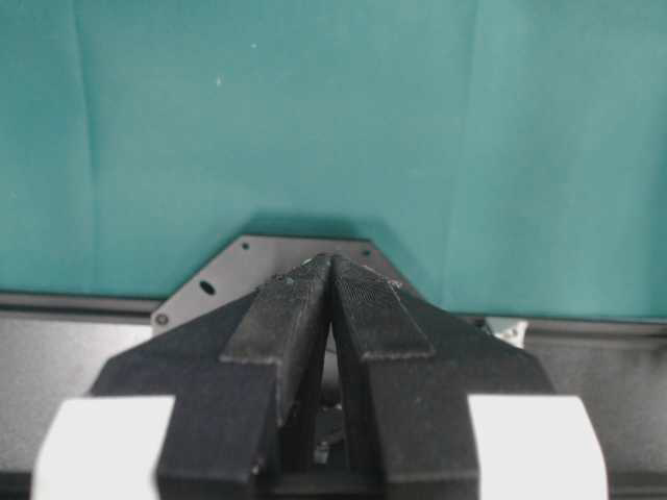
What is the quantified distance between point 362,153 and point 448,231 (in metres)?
0.057

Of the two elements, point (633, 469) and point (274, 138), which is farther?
point (633, 469)

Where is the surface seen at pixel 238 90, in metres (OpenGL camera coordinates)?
(-0.038, 0.071, -0.300)

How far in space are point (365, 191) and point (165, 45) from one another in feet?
0.367

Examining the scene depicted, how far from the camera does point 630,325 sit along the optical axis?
1.096ft

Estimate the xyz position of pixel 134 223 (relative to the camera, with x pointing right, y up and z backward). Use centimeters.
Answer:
(-8.9, 1.1, -31.6)

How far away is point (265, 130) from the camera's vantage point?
305 mm

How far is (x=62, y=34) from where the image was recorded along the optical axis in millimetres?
292

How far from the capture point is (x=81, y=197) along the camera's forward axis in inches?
12.28

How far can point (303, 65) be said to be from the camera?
0.297 meters

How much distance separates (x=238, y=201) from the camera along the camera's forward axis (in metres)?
0.314

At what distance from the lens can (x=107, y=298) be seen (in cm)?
32.4

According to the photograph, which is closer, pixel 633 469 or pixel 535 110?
pixel 535 110

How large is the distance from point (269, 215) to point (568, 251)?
0.483ft

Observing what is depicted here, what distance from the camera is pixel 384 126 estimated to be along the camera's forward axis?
12.04 inches

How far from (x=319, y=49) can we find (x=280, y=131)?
4.1cm

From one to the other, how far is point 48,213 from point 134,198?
4.2 centimetres

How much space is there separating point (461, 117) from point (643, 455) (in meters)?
0.210

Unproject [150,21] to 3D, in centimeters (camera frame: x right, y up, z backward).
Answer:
(-7.5, 9.9, -29.1)

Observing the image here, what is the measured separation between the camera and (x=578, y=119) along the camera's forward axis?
307 millimetres
